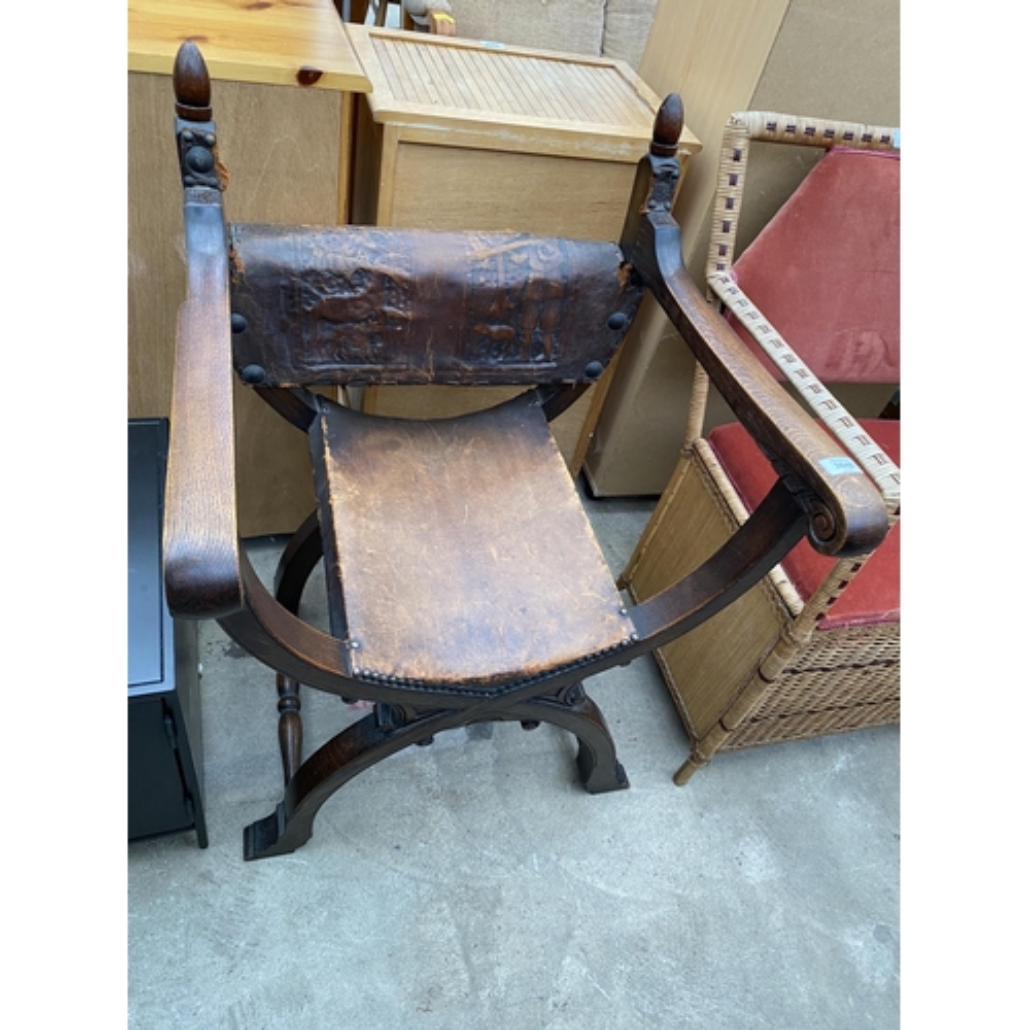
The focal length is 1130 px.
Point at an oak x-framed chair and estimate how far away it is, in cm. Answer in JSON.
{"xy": [443, 489], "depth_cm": 134.3}
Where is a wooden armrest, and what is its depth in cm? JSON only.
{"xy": [742, 371], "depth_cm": 118.2}
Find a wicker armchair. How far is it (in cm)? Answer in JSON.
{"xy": [722, 476], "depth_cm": 153.3}
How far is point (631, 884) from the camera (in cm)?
152.4
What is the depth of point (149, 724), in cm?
121.1
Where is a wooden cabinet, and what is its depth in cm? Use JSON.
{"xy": [495, 161], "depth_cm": 141.6}
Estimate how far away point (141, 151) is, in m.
1.274
